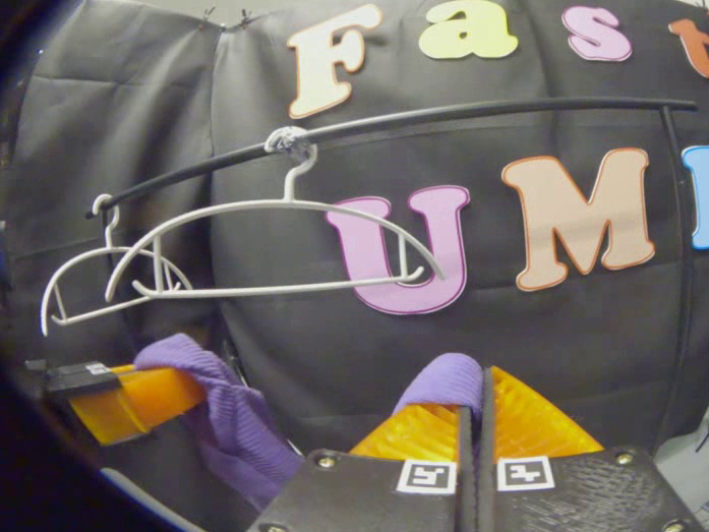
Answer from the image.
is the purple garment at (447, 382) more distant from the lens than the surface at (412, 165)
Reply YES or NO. NO
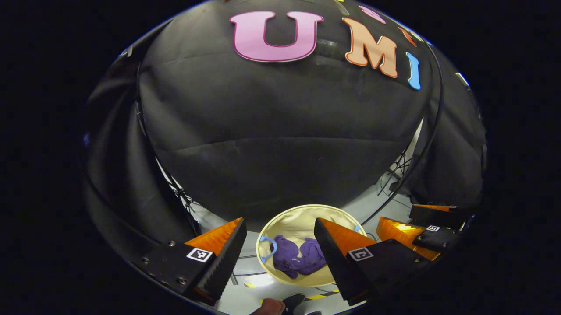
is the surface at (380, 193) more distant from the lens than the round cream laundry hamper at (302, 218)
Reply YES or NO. YES
